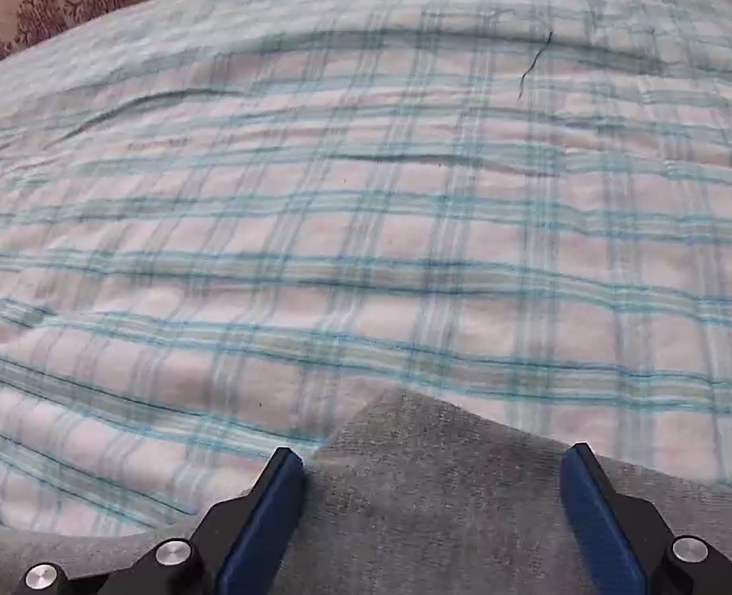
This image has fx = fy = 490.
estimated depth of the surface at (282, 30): 285 mm
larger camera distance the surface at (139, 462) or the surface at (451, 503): the surface at (139, 462)
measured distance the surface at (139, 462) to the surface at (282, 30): 267 mm
